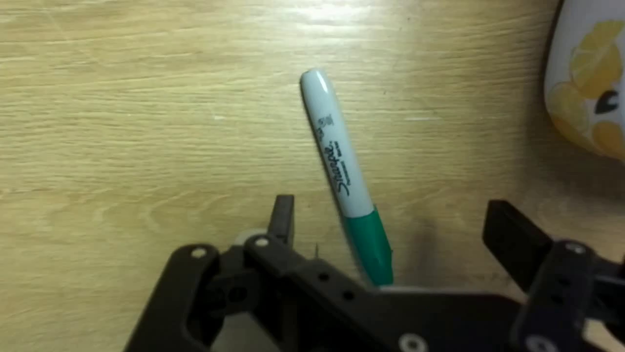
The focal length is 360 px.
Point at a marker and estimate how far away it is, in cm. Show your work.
Pixel: (359, 211)
Edge pixels: (307, 71), (384, 285)
Apparent size = √((384 − 307)² + (285 − 71)²) = 227 px
Actual size ≈ 13.8 cm
Depth = focal length × actual size ÷ apparent size = 360 × 13.8 ÷ 227 = 21.9 cm
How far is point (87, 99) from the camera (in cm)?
21.0
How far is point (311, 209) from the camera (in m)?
0.233
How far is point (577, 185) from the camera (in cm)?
23.9
